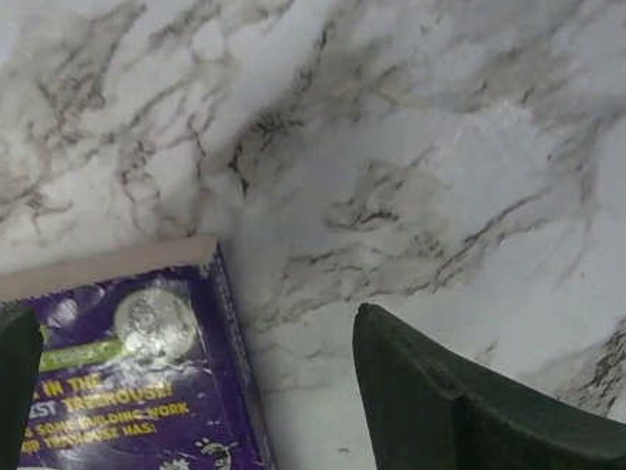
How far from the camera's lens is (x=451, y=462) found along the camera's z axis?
0.091 m

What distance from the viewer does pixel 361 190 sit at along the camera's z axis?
182 mm

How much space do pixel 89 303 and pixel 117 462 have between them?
0.053 m

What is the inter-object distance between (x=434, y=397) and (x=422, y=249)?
9.2cm

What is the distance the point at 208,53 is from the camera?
0.169 m

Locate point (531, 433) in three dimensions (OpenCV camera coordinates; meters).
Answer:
(0.025, 0.023, 0.076)

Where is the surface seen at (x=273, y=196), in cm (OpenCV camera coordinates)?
(-1.2, -1.1, 18.2)

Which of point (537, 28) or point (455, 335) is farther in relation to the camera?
point (455, 335)

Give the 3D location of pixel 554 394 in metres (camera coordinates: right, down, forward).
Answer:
(0.072, 0.049, 0.202)

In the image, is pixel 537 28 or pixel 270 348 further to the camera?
pixel 270 348

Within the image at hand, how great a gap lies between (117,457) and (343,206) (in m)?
0.102

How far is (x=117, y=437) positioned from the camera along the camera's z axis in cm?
18.0

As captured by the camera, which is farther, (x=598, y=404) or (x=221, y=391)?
(x=598, y=404)

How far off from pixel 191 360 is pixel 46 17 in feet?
0.342

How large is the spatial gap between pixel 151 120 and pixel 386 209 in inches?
2.83

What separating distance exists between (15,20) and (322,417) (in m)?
0.153

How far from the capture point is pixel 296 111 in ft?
0.572

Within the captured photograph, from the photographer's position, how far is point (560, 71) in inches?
6.79

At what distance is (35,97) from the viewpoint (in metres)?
0.171

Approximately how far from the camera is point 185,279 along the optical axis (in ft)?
0.544

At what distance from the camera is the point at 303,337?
0.196 m
